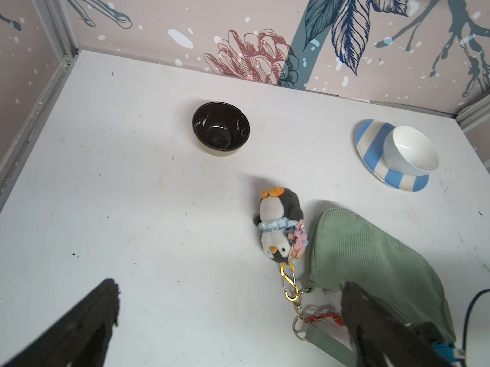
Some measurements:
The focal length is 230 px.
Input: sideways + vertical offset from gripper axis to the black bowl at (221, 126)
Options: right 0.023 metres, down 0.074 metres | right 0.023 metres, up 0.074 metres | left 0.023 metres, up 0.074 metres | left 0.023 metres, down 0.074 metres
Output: left 0.023 metres, down 0.074 metres
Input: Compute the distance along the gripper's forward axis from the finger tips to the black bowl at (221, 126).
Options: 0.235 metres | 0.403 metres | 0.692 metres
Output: 0.403 metres
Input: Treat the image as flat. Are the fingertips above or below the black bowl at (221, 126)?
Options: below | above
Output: below
